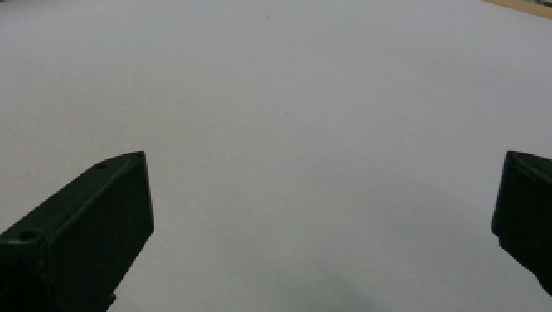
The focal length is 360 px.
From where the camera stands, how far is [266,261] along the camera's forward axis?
0.15 meters

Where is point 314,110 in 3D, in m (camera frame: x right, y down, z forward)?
(0.024, -0.028, 0.221)

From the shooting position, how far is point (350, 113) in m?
0.22

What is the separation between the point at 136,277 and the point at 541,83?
0.911 ft

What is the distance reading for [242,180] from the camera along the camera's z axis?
0.594 feet

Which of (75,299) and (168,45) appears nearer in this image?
(75,299)

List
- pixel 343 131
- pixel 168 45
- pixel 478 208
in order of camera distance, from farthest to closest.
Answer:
pixel 168 45 → pixel 343 131 → pixel 478 208

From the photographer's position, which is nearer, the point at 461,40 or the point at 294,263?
the point at 294,263

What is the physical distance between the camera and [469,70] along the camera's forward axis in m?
0.25

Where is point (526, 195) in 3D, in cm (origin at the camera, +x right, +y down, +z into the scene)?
(5.7, 0.9, 8.0)

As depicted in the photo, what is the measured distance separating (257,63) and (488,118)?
15.7cm

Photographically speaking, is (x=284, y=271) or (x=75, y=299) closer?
(x=75, y=299)

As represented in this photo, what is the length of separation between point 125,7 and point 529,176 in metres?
0.35

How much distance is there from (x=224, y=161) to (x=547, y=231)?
0.470 ft

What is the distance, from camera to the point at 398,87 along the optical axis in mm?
240

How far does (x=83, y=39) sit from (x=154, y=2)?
3.29 inches

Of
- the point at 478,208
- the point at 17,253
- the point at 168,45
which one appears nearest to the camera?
the point at 17,253

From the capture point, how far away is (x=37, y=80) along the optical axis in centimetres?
24.5

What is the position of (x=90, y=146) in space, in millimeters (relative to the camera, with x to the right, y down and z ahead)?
(-100, -5, 198)

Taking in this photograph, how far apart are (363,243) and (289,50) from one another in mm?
170

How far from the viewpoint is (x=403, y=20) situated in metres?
0.31

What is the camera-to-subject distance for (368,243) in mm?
155

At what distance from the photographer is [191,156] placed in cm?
19.3
